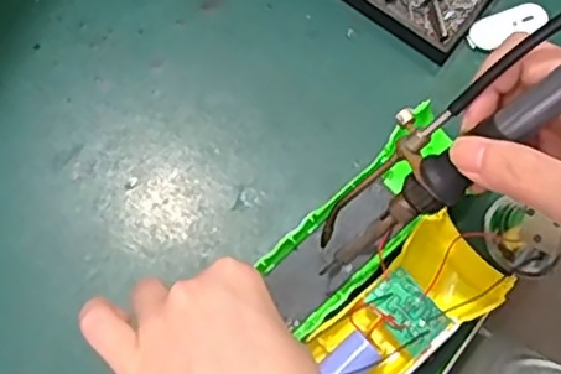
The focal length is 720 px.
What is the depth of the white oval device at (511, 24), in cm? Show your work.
Edges: (467, 43), (543, 8)
True size: about 5.1 cm
Size in the image = sqrt((543 - 467)^2 + (43 - 8)^2) = 84 px
Depth = focal length * true size / size in the image = 720 * 5.1 / 84 = 43.7 cm
